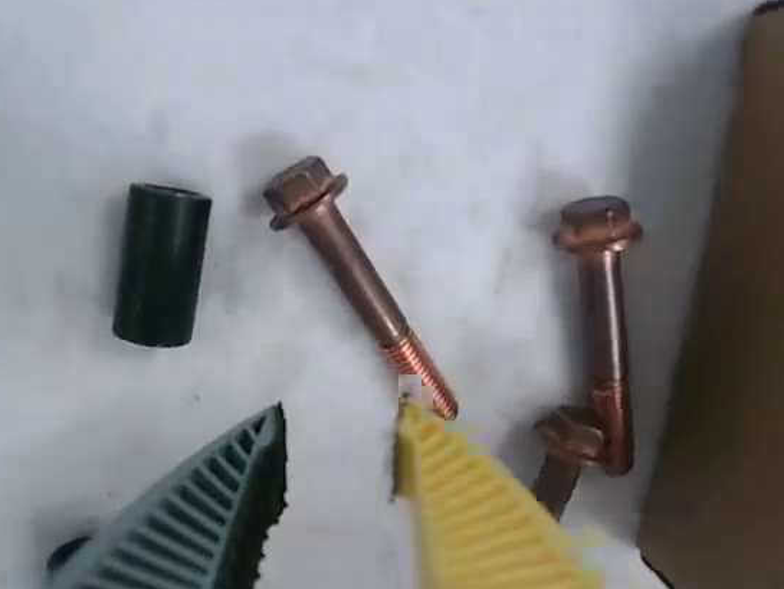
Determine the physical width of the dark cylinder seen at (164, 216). approx. 0.019 m
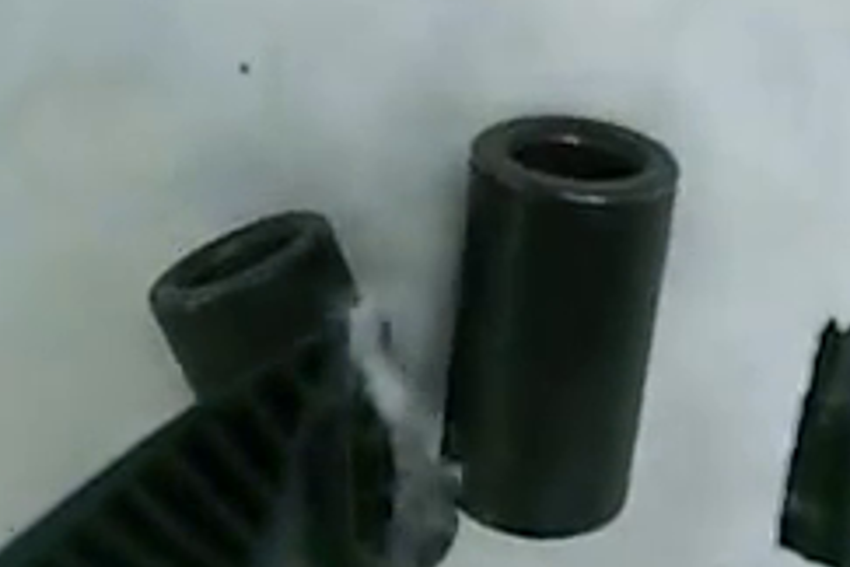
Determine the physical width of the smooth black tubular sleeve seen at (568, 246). approx. 0.020 m
